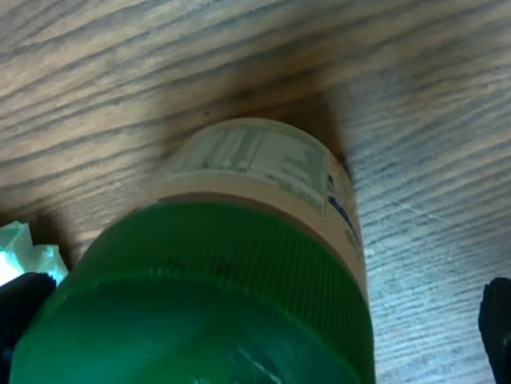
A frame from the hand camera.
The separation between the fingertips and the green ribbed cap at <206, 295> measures 0.03 metres.
